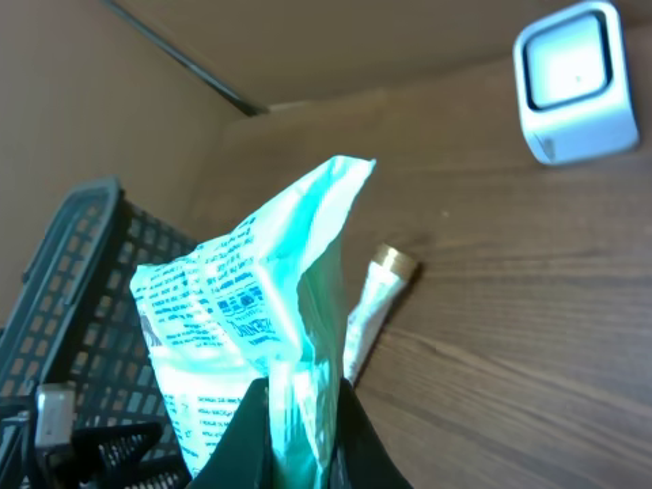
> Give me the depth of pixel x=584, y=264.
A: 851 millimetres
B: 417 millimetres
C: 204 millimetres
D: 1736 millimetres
B
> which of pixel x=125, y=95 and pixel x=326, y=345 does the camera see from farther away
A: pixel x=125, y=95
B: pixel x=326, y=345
A
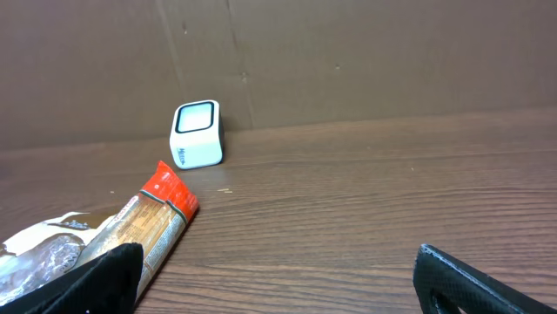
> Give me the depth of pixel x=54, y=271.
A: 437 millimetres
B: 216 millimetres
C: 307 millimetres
C
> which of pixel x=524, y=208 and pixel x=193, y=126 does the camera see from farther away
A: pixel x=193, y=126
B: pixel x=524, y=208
A
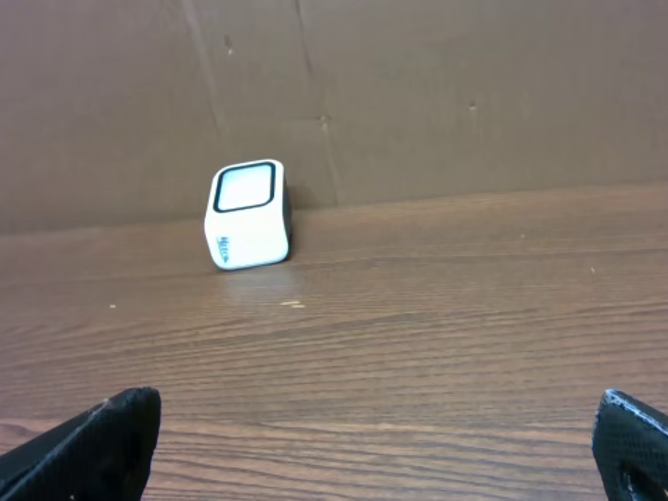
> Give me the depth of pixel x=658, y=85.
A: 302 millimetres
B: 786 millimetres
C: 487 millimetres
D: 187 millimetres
C
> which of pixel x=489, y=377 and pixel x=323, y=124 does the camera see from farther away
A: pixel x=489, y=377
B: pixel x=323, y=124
B
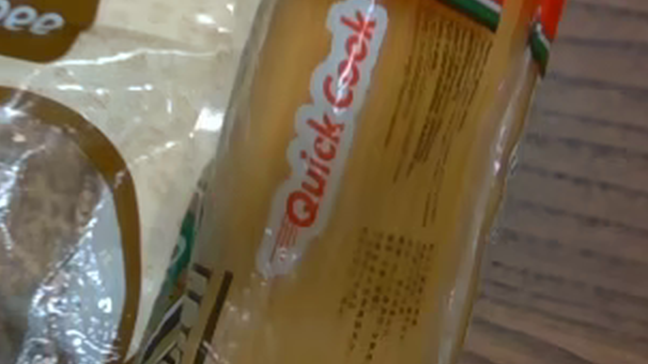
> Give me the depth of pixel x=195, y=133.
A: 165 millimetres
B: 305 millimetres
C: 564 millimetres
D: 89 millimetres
A
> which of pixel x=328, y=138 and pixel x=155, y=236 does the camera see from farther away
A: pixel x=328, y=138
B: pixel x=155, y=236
B
